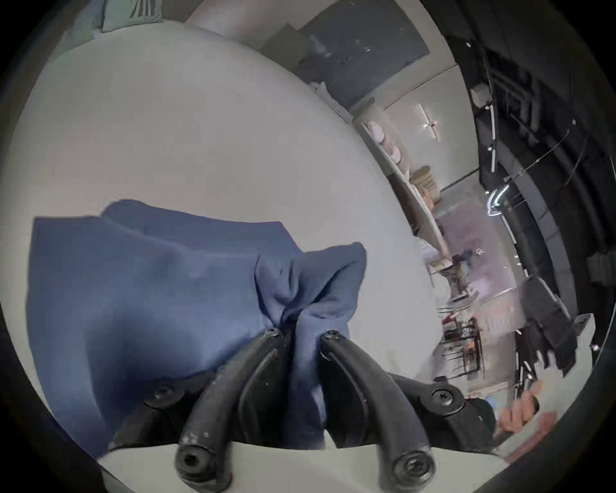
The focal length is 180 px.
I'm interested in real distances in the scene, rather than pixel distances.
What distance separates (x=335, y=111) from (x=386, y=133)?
215.8 cm

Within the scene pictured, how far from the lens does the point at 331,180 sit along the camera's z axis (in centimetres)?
33.4

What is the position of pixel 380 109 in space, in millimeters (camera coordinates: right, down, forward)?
(1157, -2187, 2246)

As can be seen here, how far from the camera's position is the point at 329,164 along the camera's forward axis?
1.198 feet

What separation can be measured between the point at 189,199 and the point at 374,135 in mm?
2915

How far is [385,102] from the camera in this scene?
88.33 inches

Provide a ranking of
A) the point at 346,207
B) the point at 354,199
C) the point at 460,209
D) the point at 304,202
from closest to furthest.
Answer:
1. the point at 304,202
2. the point at 346,207
3. the point at 354,199
4. the point at 460,209

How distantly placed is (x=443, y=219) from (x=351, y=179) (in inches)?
292.78

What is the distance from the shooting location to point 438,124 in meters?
2.502

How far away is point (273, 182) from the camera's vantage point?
0.198 m

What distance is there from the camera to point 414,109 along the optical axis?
2.289 metres

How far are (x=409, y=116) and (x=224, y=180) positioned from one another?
12.381ft

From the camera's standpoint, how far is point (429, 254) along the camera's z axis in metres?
2.291

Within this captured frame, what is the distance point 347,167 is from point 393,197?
40.8cm

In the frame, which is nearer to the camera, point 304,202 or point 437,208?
point 304,202

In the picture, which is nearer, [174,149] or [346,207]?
[174,149]

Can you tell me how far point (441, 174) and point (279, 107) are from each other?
5.325m

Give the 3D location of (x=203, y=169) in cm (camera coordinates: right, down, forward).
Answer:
(-9.8, -7.1, 14.2)

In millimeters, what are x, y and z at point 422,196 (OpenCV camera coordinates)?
(2936, -1281, 4013)

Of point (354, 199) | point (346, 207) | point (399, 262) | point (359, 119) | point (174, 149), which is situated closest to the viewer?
point (174, 149)

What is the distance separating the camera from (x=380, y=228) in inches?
16.59

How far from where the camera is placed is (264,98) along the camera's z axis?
316mm

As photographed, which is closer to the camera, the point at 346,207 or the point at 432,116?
the point at 346,207
